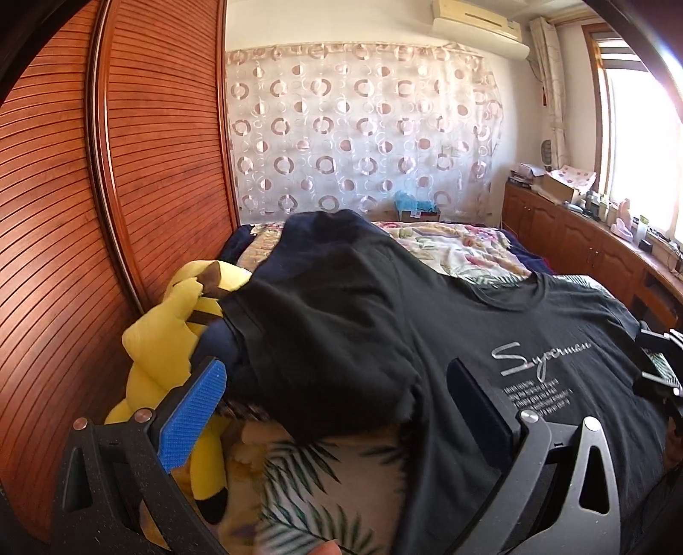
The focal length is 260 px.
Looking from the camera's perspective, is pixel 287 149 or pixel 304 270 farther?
pixel 287 149

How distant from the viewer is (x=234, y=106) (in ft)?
5.13

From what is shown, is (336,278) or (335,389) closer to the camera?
(335,389)

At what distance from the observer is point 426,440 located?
16.4cm

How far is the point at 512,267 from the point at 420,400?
3.594ft

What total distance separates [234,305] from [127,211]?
0.50 metres

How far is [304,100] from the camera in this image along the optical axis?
1.57m

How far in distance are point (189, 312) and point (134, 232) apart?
333 mm

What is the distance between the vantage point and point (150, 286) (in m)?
0.57

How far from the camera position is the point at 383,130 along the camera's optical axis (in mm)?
1692

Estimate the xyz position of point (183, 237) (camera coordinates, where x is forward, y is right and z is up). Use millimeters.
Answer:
(742, -490, 163)

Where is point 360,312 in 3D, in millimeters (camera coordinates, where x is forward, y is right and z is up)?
(222, 21, -21)

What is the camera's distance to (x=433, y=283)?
345 mm

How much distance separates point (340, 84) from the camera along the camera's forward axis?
1.50 metres

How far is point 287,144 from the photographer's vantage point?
1751 millimetres

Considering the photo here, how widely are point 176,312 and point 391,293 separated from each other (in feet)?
1.09

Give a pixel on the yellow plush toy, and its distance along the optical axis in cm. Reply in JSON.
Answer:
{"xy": [167, 337], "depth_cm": 33.1}
